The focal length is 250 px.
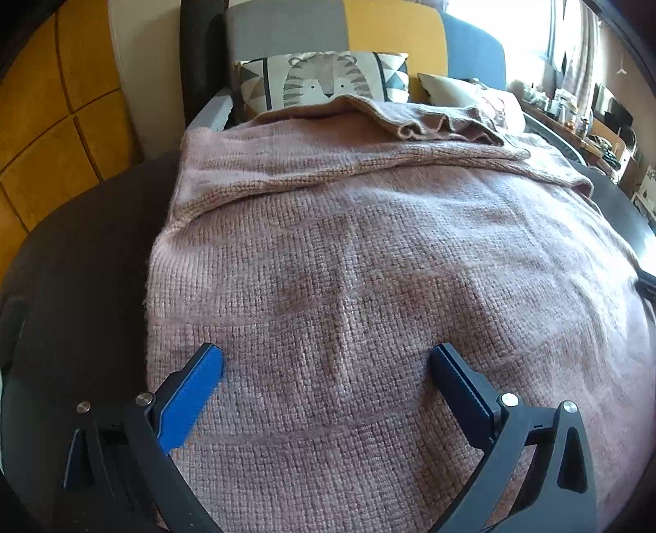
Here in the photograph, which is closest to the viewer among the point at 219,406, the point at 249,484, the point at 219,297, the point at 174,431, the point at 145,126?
the point at 174,431

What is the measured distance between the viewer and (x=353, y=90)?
55.7 cm

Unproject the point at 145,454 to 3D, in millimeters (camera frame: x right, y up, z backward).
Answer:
(-47, -47, -41)

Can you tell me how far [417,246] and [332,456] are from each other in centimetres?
13.3

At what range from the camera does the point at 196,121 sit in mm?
456

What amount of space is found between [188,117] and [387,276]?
3.067ft

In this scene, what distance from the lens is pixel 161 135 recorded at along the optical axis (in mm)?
830

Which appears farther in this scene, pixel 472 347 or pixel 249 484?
pixel 472 347

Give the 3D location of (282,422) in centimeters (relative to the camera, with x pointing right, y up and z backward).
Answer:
(-2.1, -7.3, -11.1)

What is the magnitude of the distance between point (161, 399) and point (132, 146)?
127.0cm

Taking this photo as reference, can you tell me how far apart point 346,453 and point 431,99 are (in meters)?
0.93

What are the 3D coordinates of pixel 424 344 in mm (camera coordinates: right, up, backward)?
(55, -36, -127)

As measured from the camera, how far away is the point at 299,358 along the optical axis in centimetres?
12.8

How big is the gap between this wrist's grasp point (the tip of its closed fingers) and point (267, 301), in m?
0.04

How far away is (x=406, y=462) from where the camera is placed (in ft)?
0.30

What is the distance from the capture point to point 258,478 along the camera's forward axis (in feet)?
0.30

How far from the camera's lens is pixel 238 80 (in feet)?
1.75

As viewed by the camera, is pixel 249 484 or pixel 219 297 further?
pixel 219 297

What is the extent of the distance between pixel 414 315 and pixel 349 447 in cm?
7.9

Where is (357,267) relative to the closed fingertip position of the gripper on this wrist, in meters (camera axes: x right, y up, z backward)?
(0.021, 0.041, -0.022)

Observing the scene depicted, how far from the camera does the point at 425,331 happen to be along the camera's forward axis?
130 millimetres

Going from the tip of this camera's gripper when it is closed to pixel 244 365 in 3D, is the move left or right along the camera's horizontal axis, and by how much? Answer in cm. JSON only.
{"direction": "left", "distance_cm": 4.2}

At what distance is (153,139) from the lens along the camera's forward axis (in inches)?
32.81

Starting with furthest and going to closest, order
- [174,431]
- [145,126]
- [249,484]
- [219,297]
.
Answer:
[145,126]
[219,297]
[249,484]
[174,431]

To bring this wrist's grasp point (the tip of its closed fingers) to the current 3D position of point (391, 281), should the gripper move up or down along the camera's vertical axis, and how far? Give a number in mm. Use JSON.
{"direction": "up", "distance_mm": 32}
